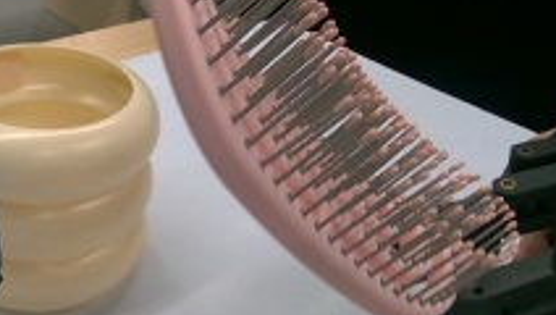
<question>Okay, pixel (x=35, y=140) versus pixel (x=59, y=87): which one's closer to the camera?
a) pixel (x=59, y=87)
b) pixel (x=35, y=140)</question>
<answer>b) pixel (x=35, y=140)</answer>
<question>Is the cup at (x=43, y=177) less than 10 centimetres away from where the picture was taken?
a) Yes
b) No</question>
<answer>b) No</answer>
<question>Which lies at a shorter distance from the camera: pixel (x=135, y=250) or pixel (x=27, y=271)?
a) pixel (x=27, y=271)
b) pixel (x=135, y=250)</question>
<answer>a) pixel (x=27, y=271)</answer>
